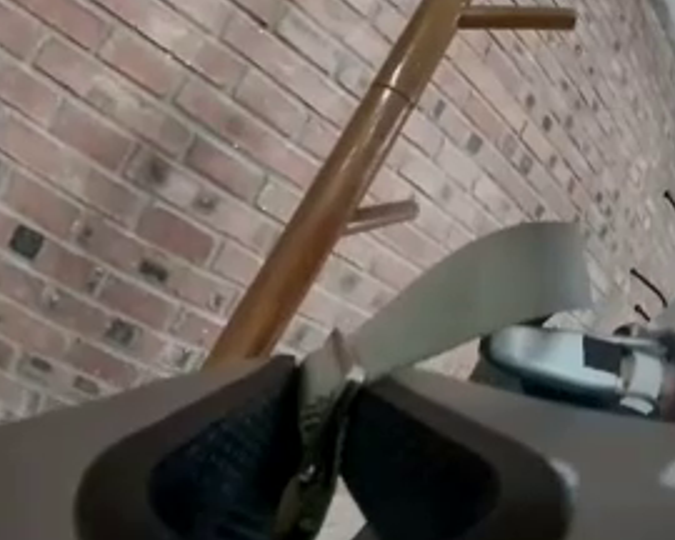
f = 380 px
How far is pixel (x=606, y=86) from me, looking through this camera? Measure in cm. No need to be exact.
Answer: around 85 cm
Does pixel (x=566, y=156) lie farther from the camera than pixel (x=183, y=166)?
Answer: yes
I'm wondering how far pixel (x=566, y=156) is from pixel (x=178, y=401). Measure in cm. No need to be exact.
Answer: around 101 cm
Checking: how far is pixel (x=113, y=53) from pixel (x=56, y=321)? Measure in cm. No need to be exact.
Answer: around 39 cm
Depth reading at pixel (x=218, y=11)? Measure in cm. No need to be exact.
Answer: around 42 cm
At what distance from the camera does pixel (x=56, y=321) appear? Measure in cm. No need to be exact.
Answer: around 47 cm
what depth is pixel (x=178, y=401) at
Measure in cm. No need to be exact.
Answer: around 8 cm
